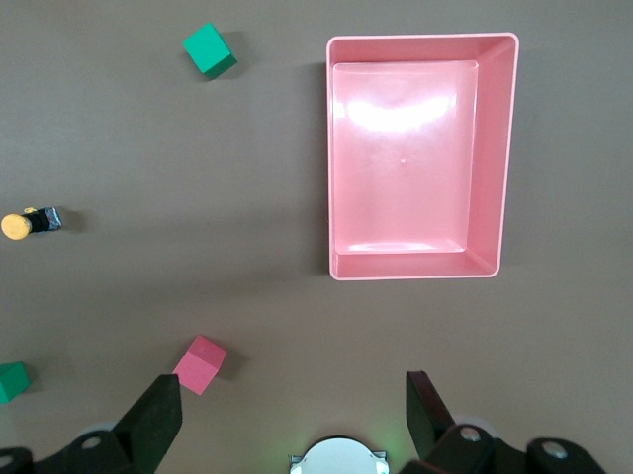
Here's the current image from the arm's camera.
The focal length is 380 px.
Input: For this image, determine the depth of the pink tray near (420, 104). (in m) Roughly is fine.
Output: 0.58 m.
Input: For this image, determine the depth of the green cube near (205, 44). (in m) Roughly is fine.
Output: 0.52 m.
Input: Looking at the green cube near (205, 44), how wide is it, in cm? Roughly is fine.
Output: 5 cm.
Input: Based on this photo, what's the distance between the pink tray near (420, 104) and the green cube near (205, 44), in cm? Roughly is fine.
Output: 32 cm.
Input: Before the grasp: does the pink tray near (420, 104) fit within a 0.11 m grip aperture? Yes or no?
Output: No.
